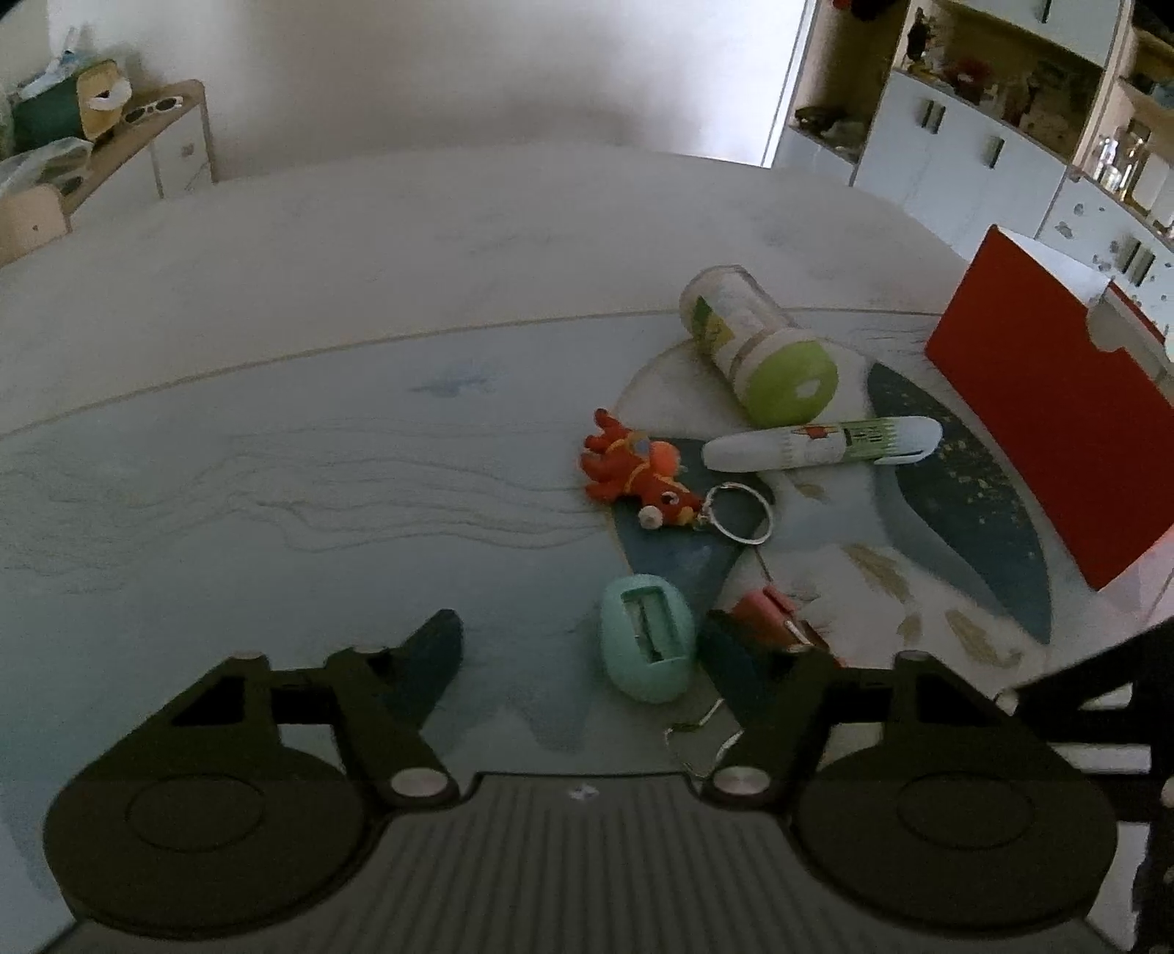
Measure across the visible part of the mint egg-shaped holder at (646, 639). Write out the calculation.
True size ≈ 3.8 cm
Edges: (642, 703), (653, 575)
Size in the image = sqrt((653 - 642)^2 + (703 - 575)^2) = 128 px
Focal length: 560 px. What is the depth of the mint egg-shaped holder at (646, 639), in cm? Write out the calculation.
Distance from the camera = focal length * true size / size in the image = 560 * 3.8 / 128 = 16.6 cm
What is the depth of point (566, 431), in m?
0.223
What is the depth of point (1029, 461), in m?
0.251
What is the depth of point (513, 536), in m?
0.189
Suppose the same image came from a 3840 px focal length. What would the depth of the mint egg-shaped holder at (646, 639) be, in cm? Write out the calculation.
Distance from the camera = focal length * true size / size in the image = 3840 * 3.8 / 128 = 114.0 cm
